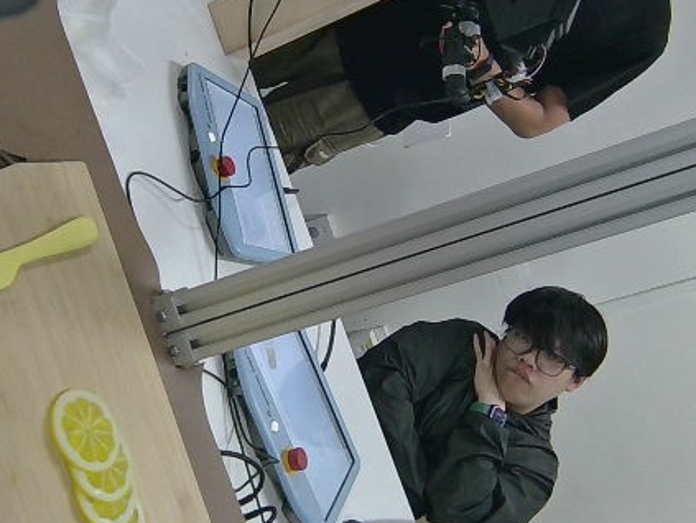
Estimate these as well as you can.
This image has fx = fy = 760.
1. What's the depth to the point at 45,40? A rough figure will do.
It's roughly 0.64 m from the lens.
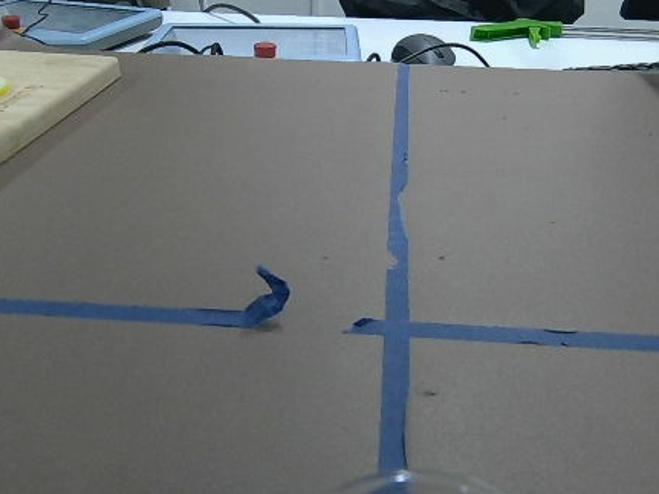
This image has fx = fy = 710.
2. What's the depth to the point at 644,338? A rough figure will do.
It's roughly 0.28 m from the lens.
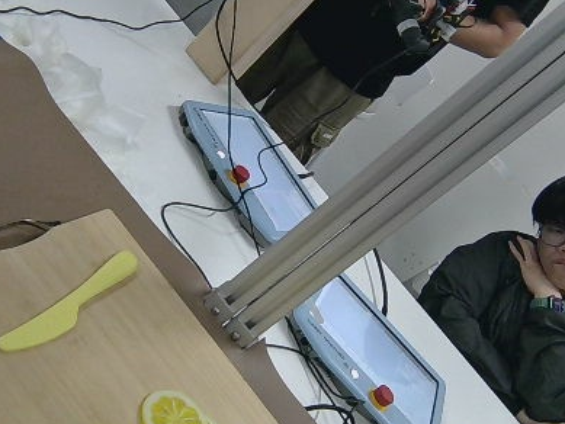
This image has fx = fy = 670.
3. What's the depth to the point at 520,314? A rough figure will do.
It's roughly 1.46 m from the lens.
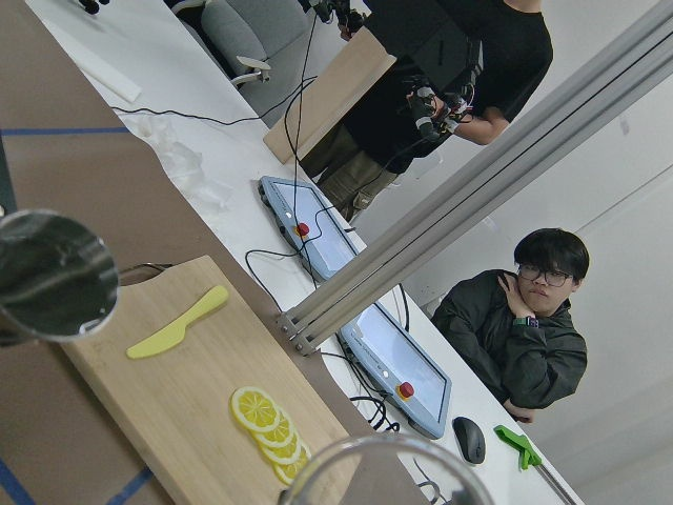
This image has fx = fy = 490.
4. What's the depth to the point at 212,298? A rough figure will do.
It's roughly 0.60 m from the lens.
